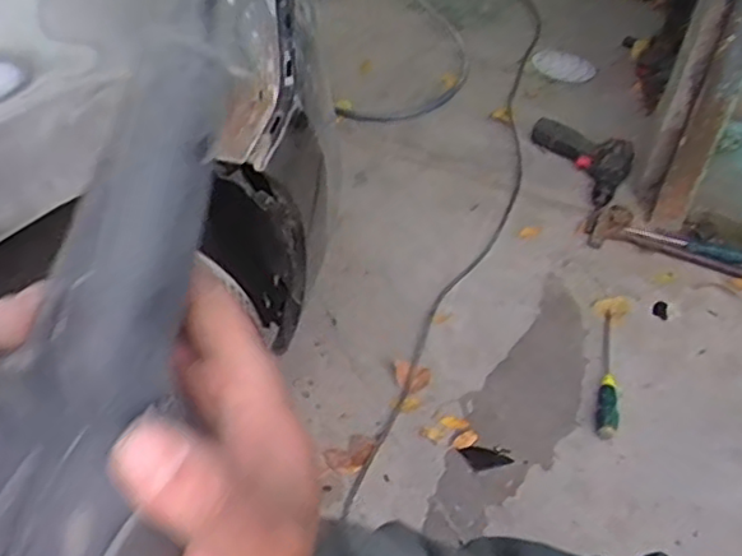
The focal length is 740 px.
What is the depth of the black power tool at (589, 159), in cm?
142.5
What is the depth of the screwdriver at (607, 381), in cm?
113.4
